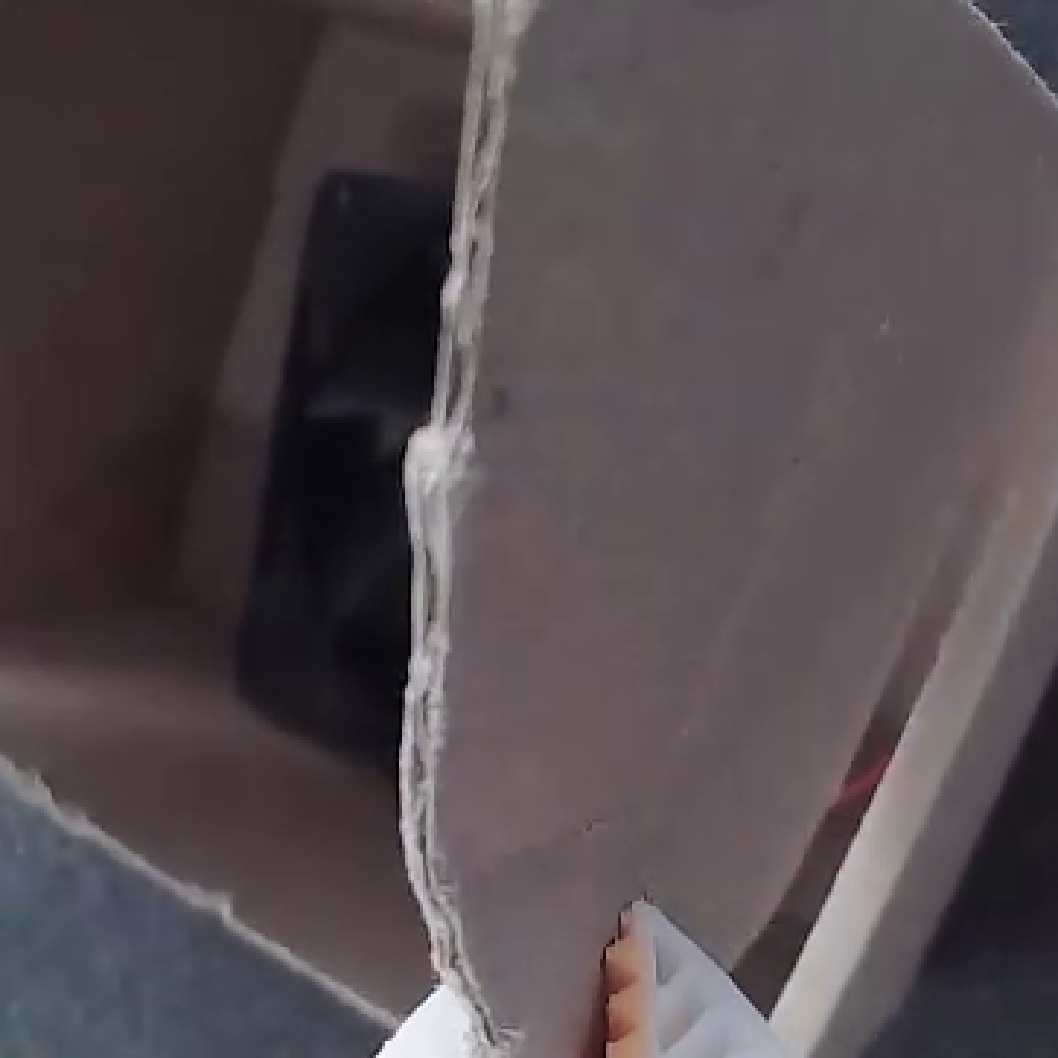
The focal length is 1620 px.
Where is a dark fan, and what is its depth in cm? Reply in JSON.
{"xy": [342, 461], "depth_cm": 26.7}
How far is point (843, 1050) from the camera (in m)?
0.209
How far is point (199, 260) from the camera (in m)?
0.282
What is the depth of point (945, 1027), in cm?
26.3
